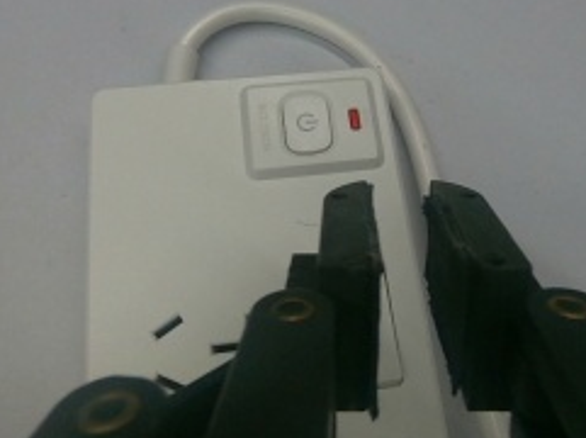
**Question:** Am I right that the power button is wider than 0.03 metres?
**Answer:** no

